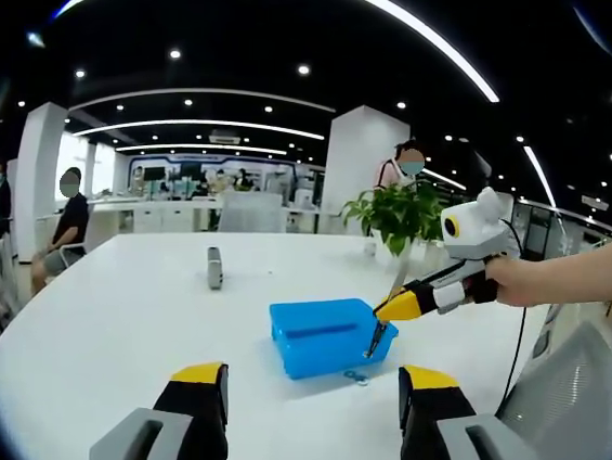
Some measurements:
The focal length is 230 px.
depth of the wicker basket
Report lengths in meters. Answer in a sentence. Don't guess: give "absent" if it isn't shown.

absent

When you look at this picture and think about how far things are from the camera, which would you say is nearer, pixel (382, 371) or pixel (312, 445)? Answer in a sentence.

Pixel (312, 445) is nearer.

what's the real distance pixel (367, 244) to the blue container near (314, 354)
Report lengths in meters. Tell me briefly. Don't guess: give "absent" if it isn't shown.

Around 0.804 metres, point to point.

